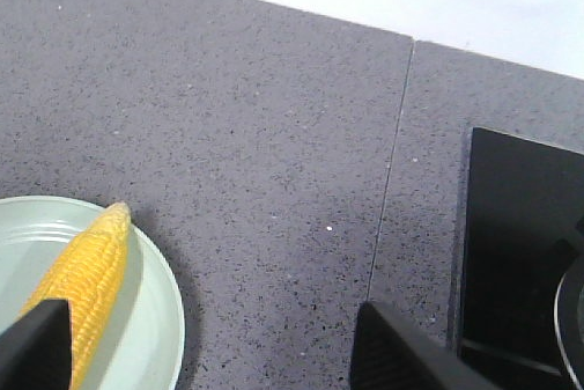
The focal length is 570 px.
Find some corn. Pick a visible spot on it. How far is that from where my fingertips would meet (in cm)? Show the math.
Where the fingertips would meet: at (216, 343), depth ≈ 12.0 cm
Corn: at (86, 274), depth ≈ 33.1 cm
Ahead = object depth - fingertip depth = 33.1 - 12.0 = 21.1 cm
Right of the fingertips ≈ -7.5 cm
Down from the fingertips ≈ 1.3 cm
Straight-line distance = √(ahead² + right² + down²) = √(21.1² + (-7.5)² + 1.3²) = 22.4 cm
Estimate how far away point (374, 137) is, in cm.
47.9
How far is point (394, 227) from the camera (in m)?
0.43
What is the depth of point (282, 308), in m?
0.38
